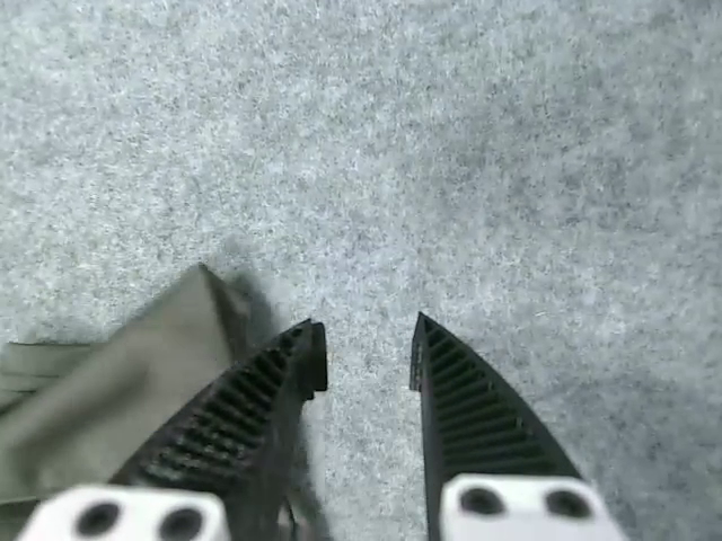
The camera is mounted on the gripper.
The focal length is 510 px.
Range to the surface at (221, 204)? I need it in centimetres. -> About 17.0 centimetres
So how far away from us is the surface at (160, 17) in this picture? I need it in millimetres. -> About 163 millimetres
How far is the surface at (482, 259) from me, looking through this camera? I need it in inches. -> About 6.2 inches
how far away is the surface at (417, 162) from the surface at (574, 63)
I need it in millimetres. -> About 51 millimetres
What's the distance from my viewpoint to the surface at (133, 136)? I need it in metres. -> About 0.173 metres
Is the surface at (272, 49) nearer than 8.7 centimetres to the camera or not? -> No
